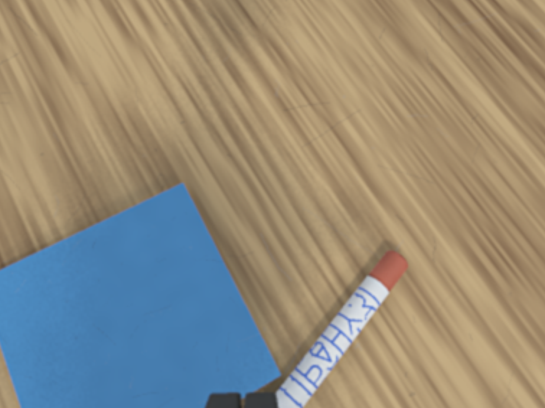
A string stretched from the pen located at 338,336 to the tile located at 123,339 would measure 79 millimetres.
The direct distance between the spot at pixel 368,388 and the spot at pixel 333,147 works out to 99 millimetres.
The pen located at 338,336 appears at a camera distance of 190 millimetres.
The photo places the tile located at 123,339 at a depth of 191 millimetres.
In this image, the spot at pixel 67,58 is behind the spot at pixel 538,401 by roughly 42 millimetres.
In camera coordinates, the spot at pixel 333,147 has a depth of 225 millimetres.
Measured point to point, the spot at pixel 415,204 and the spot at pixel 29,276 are 157 millimetres apart.
